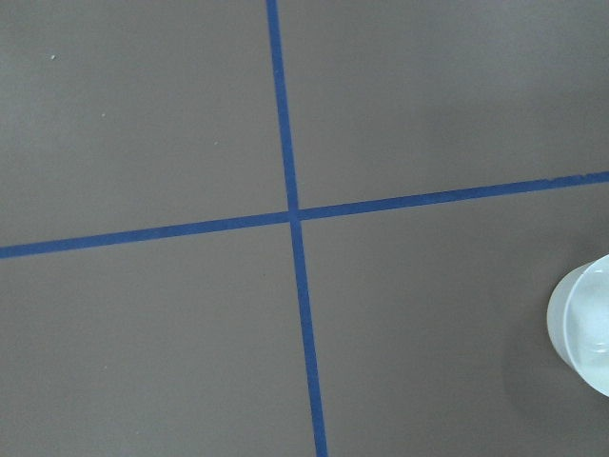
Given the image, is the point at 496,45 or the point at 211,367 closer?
the point at 211,367

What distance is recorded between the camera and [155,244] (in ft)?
1.264

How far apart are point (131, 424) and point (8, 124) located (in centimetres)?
28.2

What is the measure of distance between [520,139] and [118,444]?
1.455 feet

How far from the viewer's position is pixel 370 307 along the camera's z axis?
15.30 inches

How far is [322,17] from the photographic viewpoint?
0.403 metres

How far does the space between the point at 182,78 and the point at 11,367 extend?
0.290 m

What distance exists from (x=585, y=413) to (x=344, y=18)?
0.413 metres

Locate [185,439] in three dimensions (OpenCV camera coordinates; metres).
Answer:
(-0.102, 0.178, 0.376)

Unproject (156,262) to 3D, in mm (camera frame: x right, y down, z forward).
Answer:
(-129, 28, 384)

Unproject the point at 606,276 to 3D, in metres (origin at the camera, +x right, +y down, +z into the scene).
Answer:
(0.266, 0.041, 0.387)

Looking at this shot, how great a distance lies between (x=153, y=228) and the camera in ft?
1.266

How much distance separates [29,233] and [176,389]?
18.5cm

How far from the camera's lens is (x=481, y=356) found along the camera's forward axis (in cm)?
38.8

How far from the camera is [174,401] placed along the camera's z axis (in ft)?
1.239

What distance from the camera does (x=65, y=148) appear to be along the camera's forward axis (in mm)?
387

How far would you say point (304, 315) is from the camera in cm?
38.7

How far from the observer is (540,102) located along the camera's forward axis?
40.4 cm

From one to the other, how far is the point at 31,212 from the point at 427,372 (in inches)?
14.63
